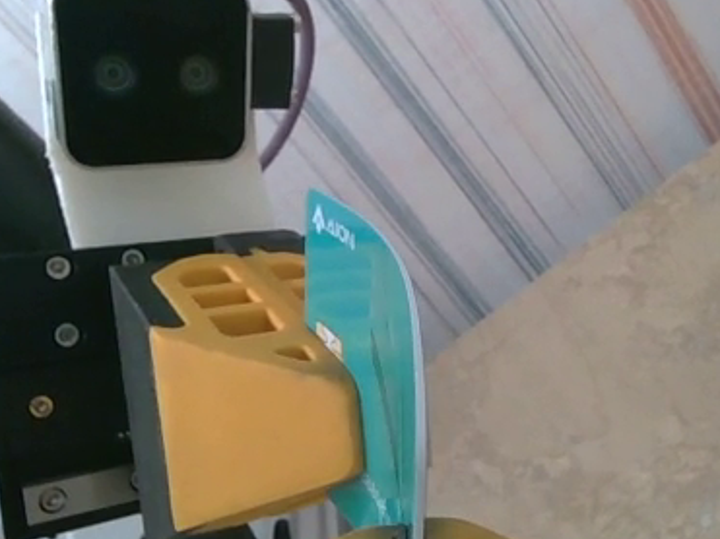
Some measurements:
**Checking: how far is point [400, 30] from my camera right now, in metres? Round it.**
0.68 metres

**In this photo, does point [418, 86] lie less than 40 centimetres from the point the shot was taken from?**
no

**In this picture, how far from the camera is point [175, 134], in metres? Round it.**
0.18 metres

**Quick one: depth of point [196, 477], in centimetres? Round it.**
13 centimetres

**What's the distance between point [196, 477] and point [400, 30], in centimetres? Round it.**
60 centimetres

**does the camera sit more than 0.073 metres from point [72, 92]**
yes

